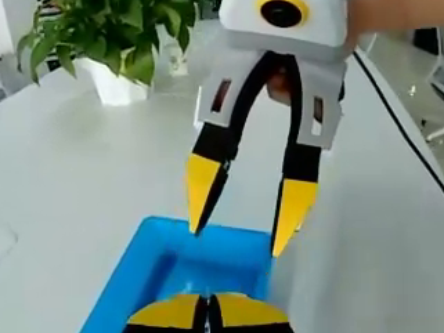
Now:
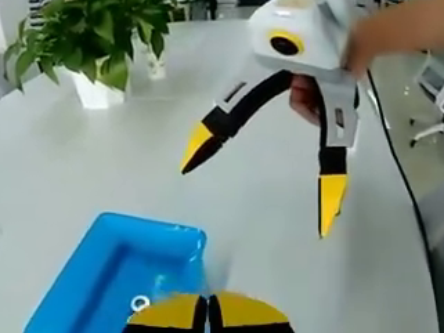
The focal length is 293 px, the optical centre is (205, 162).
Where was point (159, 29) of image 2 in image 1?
[185, 21]
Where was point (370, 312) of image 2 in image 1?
[433, 310]
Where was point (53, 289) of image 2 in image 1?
[94, 308]
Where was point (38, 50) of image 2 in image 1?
[55, 40]
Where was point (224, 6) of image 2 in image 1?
hidden
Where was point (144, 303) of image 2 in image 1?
hidden
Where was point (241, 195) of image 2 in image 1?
hidden
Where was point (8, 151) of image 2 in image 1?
[22, 149]
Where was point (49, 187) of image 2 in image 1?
[71, 187]
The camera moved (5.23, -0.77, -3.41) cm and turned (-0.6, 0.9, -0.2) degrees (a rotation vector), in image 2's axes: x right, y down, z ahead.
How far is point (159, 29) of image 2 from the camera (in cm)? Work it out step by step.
In image 1: (185, 21)
Lens distortion: too large to triangulate
Depth ≈ 56.3 cm
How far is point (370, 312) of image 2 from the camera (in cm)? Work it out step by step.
In image 1: (433, 310)
Lens distortion: too large to triangulate
Depth ≈ 22.6 cm
